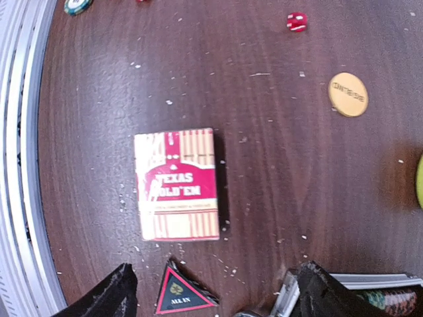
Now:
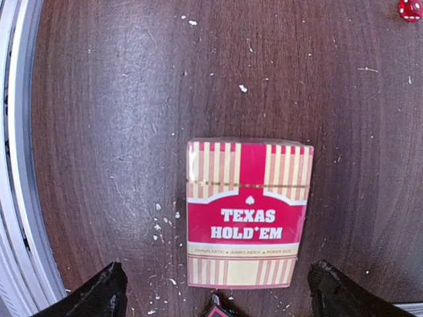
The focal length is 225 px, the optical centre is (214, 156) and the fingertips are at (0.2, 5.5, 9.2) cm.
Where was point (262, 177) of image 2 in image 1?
[179, 151]
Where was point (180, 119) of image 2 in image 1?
[133, 126]
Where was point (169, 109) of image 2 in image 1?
[126, 121]
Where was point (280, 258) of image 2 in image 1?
[203, 211]
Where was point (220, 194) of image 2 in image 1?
[154, 165]
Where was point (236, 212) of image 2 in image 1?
[166, 176]
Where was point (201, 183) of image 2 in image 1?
[142, 160]
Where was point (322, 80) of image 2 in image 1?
[222, 88]
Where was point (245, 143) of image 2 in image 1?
[166, 131]
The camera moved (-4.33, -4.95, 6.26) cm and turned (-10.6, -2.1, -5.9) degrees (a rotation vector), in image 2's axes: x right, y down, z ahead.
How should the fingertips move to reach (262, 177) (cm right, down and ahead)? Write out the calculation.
Same point in image 1: (179, 151)
Lens distortion: small
Without the rotation = (179, 151) rotated by (10.6, 2.1, 5.9) degrees = (190, 106)
Parallax in x = 190 - 262 = -72 px
Pixels from centre = 190 - 214 = -24 px
Depth = (focal length · move right - pixels from centre · move ahead) / parallax = (225 · (-4.33) - (-24) · 6.26) / (-72) = (-974.25 - (-150.24)) / (-72) = -824.01 / (-72) = 11.4 cm
Right of the camera = (x - centre x) · depth / focal length = (262 - 214) · 11.4 / 225 = 2.4 cm
Down from the camera = (y - centre y) · depth / focal length = (177 - 156) · 11.4 / 225 = 1.1 cm
From the fingertips = (right, down, depth) - fingertips = (2.4, 1.1, 11.4) - (0.2, 5.5, 9.2) = (2.2, -4.4, 2.2) cm
If I closed now, would that point be between the fingertips? no
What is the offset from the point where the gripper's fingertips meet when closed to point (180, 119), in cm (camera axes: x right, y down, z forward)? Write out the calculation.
Same point in image 1: (133, 126)
Lens distortion: small
Without the rotation = (133, 126) rotated by (10.6, 2.1, 5.9) degrees = (144, 75)
Parallax in y = 75 - 119 = -44 px
Pixels from centre = 75 - 156 = -81 px
Depth = (focal length · move down - pixels from centre · move ahead) / parallax = (225 · (-4.95) - (-81) · 6.26) / (-44) = (-1113.75 - (-507.06)) / (-44) = -606.69 / (-44) = 13.8 cm
Right of the camera = (x - centre x) · depth / focal length = (180 - 214) · 13.8 / 225 = -2.1 cm
Down from the camera = (y - centre y) · depth / focal length = (119 - 156) · 13.8 / 225 = -2.3 cm
From the fingertips = (right, down, depth) - fingertips = (-2.1, -2.3, 13.8) - (0.2, 5.5, 9.2) = (-2.3, -7.8, 4.6) cm
If I closed now, would that point be between the fingertips? no
